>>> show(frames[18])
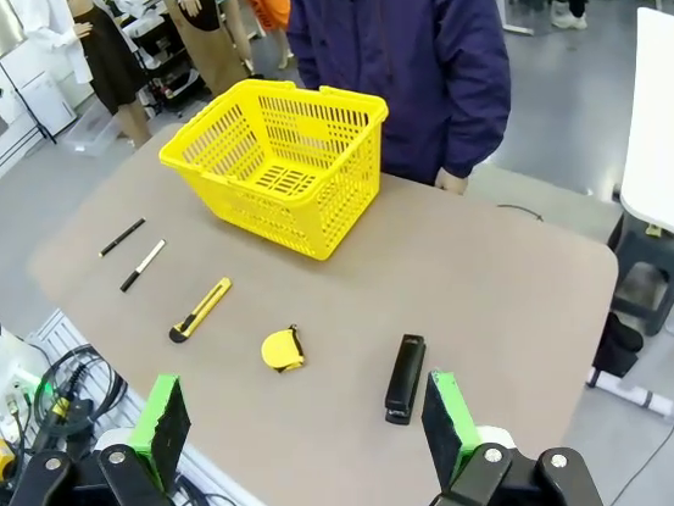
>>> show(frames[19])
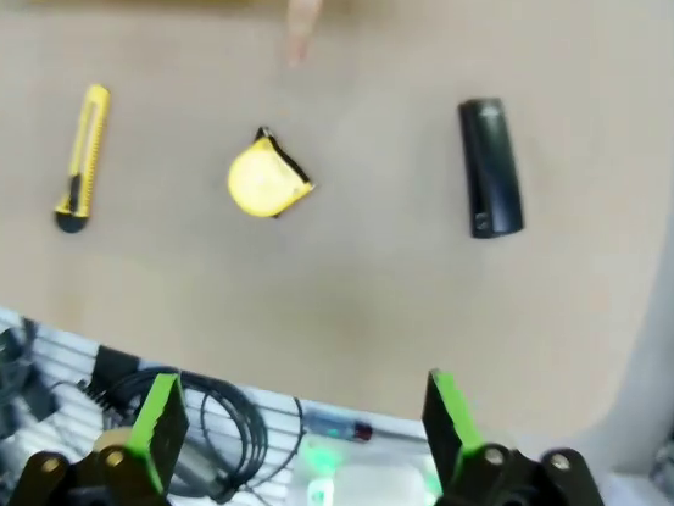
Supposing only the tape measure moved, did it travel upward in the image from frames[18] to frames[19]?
yes

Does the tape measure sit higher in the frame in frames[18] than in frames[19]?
no

